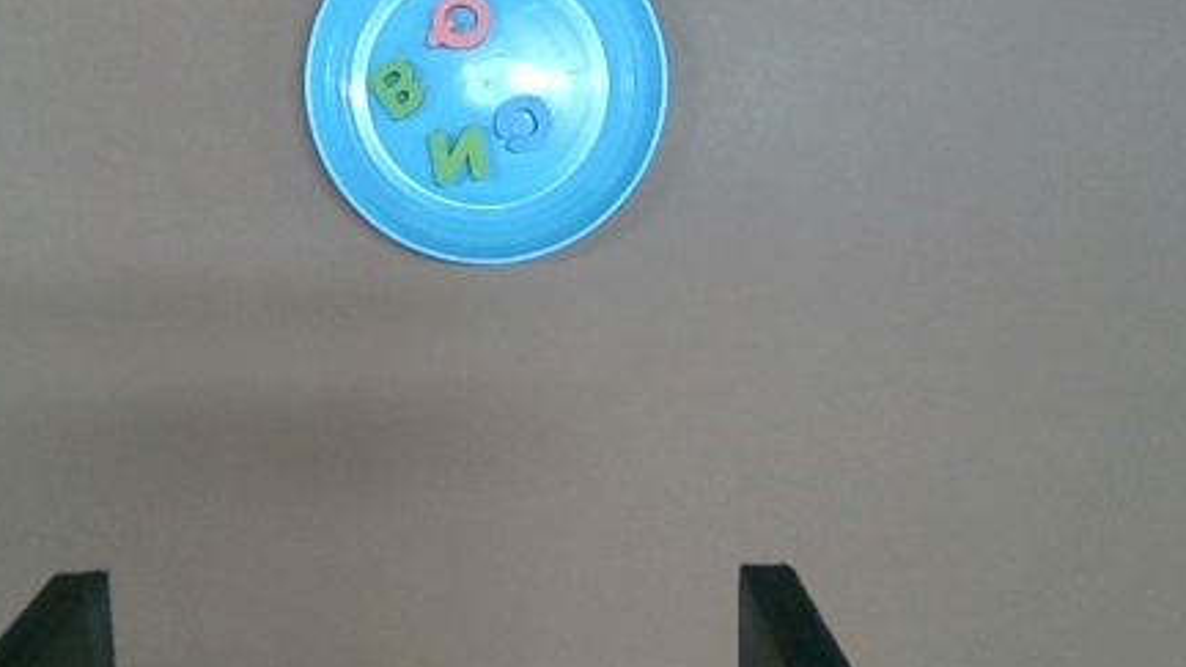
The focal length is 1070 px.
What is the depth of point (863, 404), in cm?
61.0
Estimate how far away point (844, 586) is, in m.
0.613
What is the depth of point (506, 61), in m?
0.597
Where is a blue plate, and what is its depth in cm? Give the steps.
Location: (597, 42)
Opposite edges: (303, 83), (668, 83)
Span in the image = 668 - 303 = 365 px
Real span ≈ 19.9 cm
Depth = focal length × real span / span in the image = 1070 × 19.9 / 365 = 58.3 cm
